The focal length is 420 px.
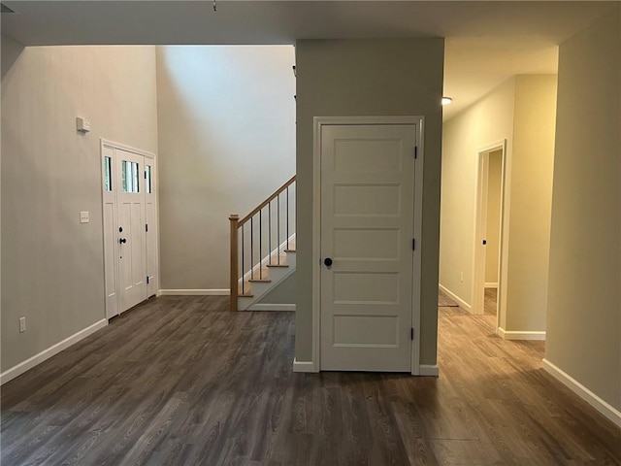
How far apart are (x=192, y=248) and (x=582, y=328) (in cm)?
503

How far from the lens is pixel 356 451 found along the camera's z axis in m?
2.31

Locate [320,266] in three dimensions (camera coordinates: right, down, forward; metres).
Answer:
(0.08, 0.27, 3.36)

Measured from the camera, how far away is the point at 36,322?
3555 mm

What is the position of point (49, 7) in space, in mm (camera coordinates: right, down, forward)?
(-1698, -1465, 2711)

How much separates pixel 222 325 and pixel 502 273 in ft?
10.1

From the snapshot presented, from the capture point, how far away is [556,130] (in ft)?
11.0

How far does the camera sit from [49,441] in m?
2.40

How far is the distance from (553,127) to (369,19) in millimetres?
2383

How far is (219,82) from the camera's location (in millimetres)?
6223

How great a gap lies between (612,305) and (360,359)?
5.85ft

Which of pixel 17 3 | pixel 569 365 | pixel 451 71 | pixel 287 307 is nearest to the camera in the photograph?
pixel 17 3

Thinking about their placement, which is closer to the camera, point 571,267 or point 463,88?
point 571,267

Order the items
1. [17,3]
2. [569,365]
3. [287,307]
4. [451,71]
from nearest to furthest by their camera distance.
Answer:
[17,3], [569,365], [451,71], [287,307]

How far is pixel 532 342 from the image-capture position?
4207 mm

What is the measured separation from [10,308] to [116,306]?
181 centimetres

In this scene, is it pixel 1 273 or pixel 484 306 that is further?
pixel 484 306

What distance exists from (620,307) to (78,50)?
507 centimetres

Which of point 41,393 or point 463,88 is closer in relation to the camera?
point 41,393

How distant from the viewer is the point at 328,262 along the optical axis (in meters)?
3.34

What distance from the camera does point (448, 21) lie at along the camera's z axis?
9.39 ft

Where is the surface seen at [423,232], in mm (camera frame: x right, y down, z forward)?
(888, -4, 3277)

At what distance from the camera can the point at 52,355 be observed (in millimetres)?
3732
